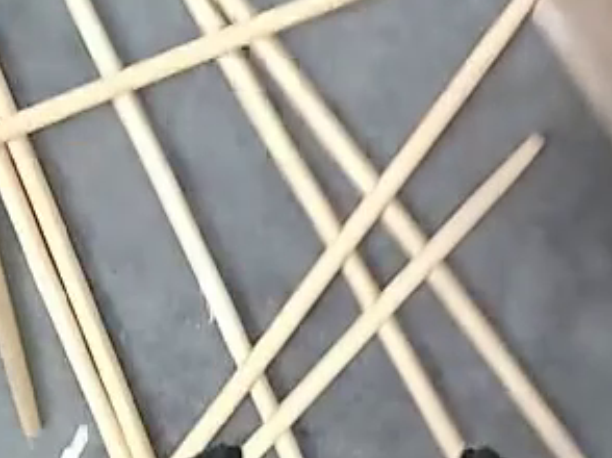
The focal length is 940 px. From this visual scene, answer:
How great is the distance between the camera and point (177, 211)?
0.248 m

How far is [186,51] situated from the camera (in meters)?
0.247

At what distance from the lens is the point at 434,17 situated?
0.252 metres

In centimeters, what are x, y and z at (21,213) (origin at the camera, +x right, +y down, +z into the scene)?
(-7.3, -0.4, 24.6)

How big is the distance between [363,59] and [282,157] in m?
0.033

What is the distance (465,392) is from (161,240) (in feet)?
0.301

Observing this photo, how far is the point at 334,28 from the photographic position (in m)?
0.251

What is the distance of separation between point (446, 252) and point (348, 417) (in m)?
0.052

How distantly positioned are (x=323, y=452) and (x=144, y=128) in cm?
9.9

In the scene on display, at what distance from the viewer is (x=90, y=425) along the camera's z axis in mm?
250

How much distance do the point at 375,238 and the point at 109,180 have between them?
2.83 inches

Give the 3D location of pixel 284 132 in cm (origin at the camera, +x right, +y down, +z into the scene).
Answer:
(-0.6, -2.5, 24.9)

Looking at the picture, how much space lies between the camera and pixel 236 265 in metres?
0.251

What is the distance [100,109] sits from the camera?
0.818 feet

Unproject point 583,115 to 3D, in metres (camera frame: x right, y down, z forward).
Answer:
(0.074, -0.030, 0.252)

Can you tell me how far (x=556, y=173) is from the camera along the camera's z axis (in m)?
0.253

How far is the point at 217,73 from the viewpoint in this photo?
0.820 ft

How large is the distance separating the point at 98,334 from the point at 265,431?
0.167ft
